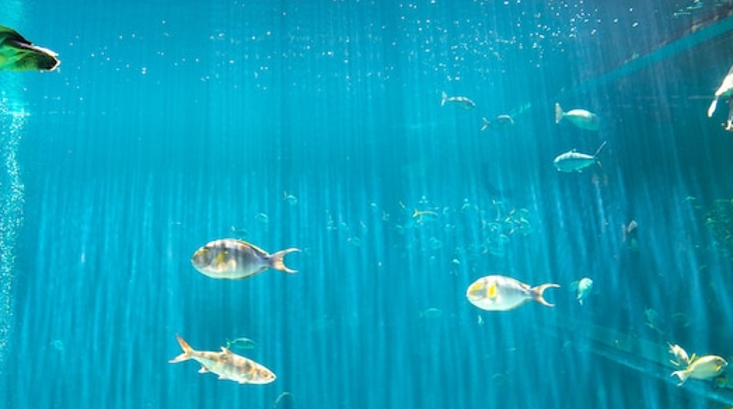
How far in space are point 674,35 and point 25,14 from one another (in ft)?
24.2

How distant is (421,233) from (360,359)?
1.65 metres

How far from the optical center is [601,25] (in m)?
7.71

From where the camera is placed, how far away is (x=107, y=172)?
8.50 meters

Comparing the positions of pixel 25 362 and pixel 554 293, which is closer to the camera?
pixel 554 293

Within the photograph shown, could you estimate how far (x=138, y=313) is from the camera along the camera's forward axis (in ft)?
28.5

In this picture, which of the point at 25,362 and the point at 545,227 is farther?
the point at 25,362

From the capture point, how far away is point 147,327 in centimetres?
861

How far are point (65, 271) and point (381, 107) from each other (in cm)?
458

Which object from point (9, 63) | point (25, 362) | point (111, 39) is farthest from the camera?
point (25, 362)

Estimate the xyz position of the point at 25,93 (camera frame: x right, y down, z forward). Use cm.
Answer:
(-413, -135, 742)

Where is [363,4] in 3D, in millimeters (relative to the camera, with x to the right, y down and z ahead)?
(-57, -2174, 7108)

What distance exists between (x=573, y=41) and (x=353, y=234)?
338 centimetres

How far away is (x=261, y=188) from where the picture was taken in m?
7.46

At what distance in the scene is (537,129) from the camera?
8.50 m

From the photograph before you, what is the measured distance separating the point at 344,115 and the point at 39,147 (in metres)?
3.80

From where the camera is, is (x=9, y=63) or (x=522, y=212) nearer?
(x=9, y=63)

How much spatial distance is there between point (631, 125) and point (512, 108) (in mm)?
1778

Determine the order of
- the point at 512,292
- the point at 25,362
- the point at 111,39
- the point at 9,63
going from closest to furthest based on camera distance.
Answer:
the point at 9,63
the point at 512,292
the point at 111,39
the point at 25,362

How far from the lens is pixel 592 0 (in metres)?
7.68

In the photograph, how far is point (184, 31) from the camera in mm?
7079

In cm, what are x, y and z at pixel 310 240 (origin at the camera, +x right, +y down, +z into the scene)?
(-63, 38, 706)

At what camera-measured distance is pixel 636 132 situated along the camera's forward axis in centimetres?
773
